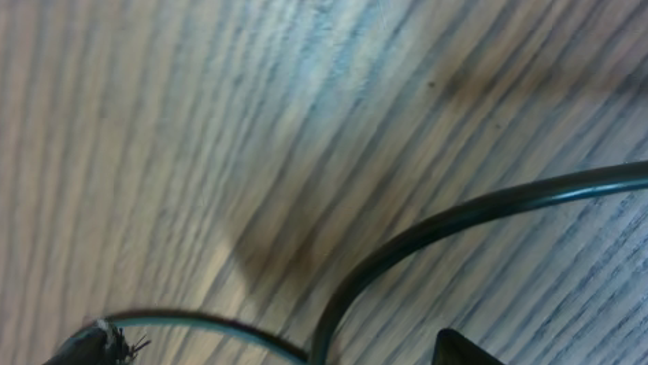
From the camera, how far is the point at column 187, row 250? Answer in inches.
Looks like 5.8 inches.
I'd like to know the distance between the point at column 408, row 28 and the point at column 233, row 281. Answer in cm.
It comes to 9.5 centimetres.
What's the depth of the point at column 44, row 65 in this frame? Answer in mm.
It's roughly 143 millimetres from the lens.
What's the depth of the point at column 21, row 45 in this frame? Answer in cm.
The camera is 14.3 centimetres from the point at column 21, row 45.
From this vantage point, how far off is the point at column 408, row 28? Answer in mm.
The depth is 116 millimetres.
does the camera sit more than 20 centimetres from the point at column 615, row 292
No
